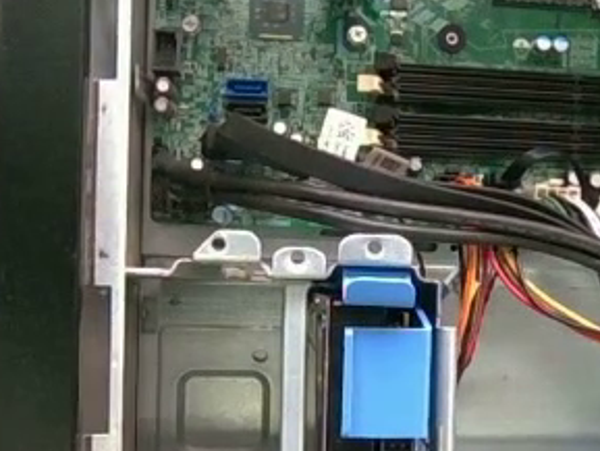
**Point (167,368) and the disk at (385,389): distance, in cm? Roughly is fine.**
17 centimeters or so.

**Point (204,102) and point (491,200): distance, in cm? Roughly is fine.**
13 centimeters or so.

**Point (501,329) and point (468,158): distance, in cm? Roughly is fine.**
8 centimeters or so.

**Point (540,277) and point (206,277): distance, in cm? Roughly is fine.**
18 centimeters or so.

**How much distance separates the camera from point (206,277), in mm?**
It's roughly 224 millimeters from the lens.

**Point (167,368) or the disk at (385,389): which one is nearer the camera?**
The disk at (385,389) is closer to the camera.

